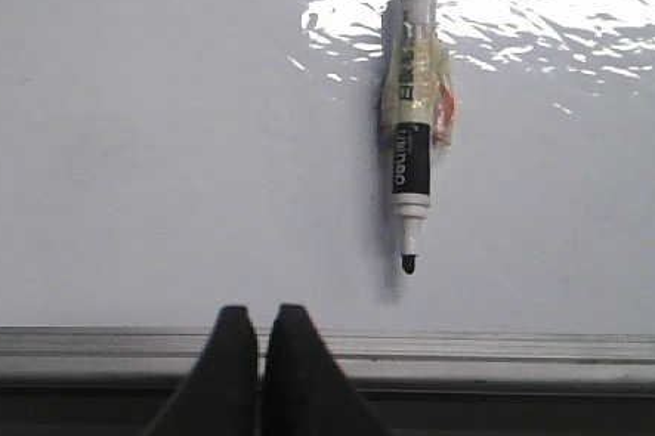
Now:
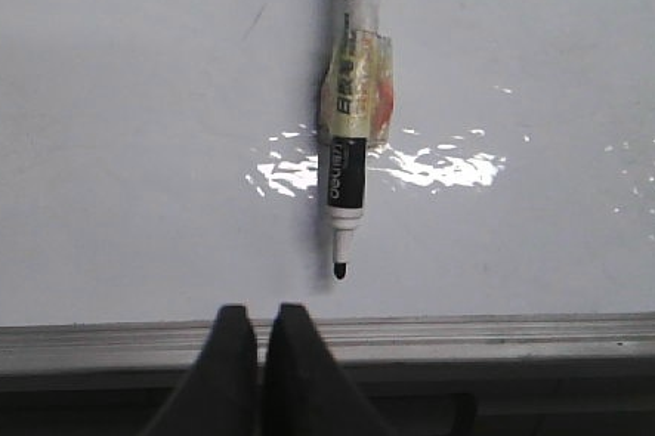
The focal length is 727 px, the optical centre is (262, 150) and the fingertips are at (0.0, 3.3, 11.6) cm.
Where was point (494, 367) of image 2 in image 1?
[588, 394]
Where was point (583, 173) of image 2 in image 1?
out of view
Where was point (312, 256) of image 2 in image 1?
[377, 262]
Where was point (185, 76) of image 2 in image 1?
[251, 83]
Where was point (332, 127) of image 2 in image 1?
[394, 117]
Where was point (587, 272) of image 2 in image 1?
out of view
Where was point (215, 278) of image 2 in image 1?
[272, 281]
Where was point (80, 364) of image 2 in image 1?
[127, 368]
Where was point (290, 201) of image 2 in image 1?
[353, 204]
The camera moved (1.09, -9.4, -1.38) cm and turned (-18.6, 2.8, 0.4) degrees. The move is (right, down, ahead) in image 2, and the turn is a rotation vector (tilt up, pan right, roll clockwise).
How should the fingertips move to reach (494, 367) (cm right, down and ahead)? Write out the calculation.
In image 1: (588, 394)
Lens distortion: small
Corrected for the turn = (588, 394) rotated by (18.6, -2.8, -0.4) degrees = (532, 145)
Shift in y = 145 - 367 = -222 px
Pixels from centre = 145 - 150 = -5 px
Depth = (focal length · move down - pixels from centre · move ahead) / shift = (727 · (-9.4) - (-5) · (-1.38)) / (-222) = (-6833.8 - 6.9) / (-222) = -6840.7 / (-222) = 30.8 cm
Right of the camera ≈ 9.7 cm
Down from the camera ≈ 9.1 cm
From the fingertips = (right, down, depth) - fingertips = (9.7, 9.1, 30.8) - (0.0, 3.3, 11.6) = (9.7, 5.8, 19.2) cm
Would the fingertips close on that exact spot? no
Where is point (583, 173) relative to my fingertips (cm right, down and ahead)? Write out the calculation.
In image 1: out of view, so can't triangulate
Depth ≈ 31.0 cm
Right of the camera ≈ 13.5 cm
Down from the camera ≈ 1.0 cm
From the fingertips = (right, down, depth) - fingertips = (13.5, 1.0, 31.0) - (0.0, 3.3, 11.6) = (13.5, -2.3, 19.4) cm
Would the fingertips close on that exact spot? no
